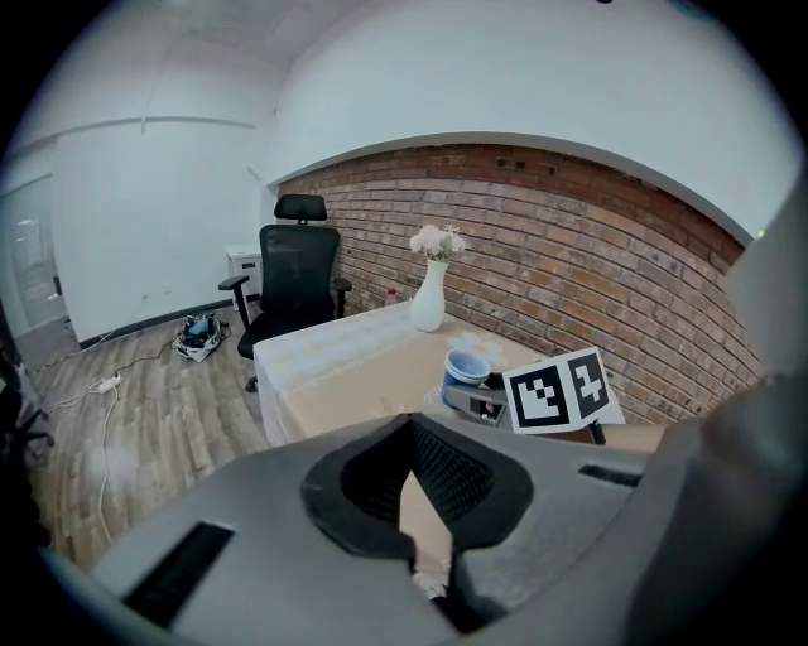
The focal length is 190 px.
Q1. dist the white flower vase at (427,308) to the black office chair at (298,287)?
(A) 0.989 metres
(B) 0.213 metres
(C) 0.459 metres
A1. A

